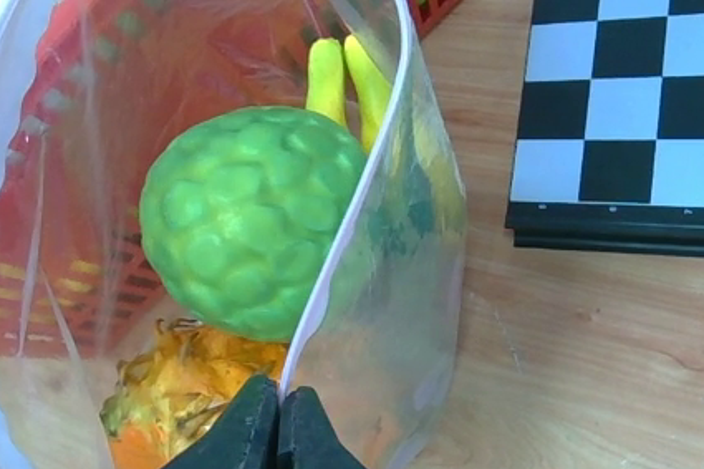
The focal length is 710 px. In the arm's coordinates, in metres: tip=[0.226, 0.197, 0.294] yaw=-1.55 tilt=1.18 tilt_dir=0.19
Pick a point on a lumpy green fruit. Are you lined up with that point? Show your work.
Lumpy green fruit: pixel (255, 174)
Where the gripper would land if lowered straight down: (493, 461)
Error right in the image ≈ -0.019 m
Error up in the image ≈ 0.063 m
Image right, in the arm's axes = (cos(yaw), sin(yaw)) = (cos(-1.55), sin(-1.55)) = (0.021, -1.000)
Image up, in the arm's axes = (-sin(yaw), cos(yaw)) = (1.000, 0.021)
Move = error right * image right + error up * image up = -0.019 * (0.021, -1.000) + 0.063 * (1.000, 0.021) = (0.063, 0.020) m
Goal = tip + move = (0.226, 0.197) + (0.063, 0.020) = (0.289, 0.217) m
Length of the move = sqrt(0.063^2 + 0.020^2) = 0.066 m
Lined up (within 0.02 m)? 0.066 >= 0.02, so no
